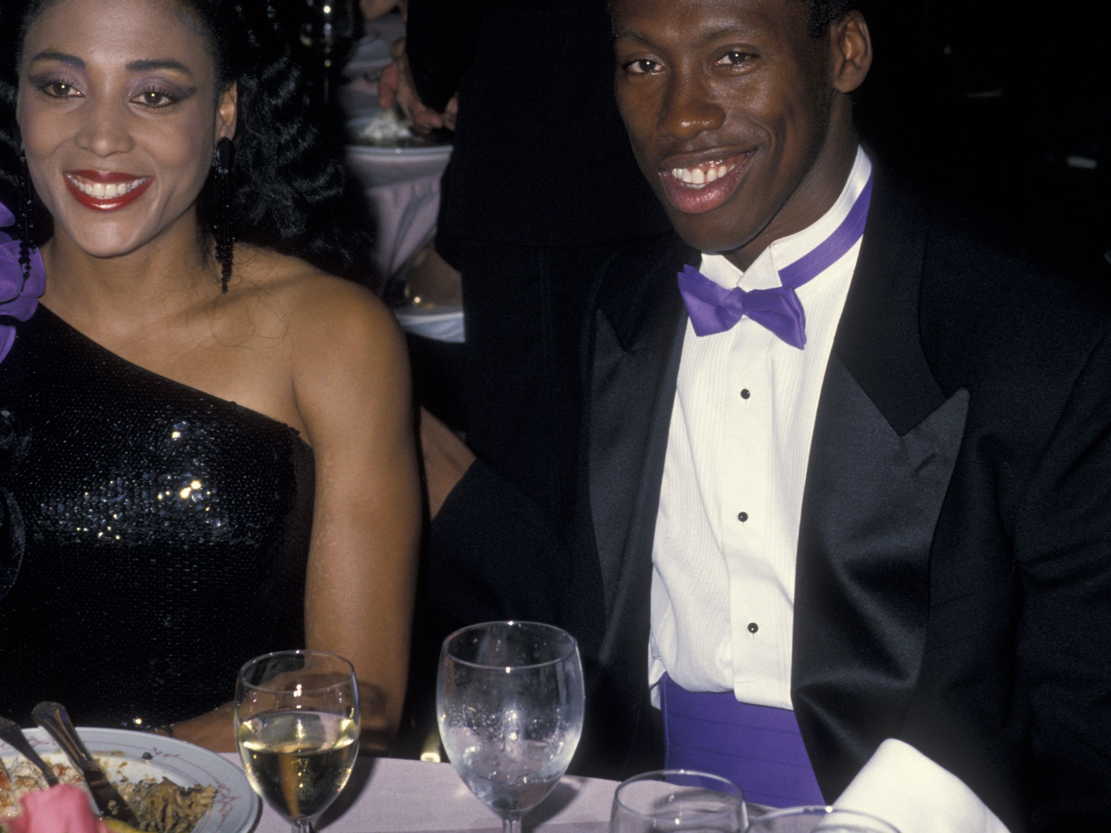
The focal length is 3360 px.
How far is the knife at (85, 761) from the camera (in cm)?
195.6
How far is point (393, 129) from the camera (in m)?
3.154
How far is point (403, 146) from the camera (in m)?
3.053
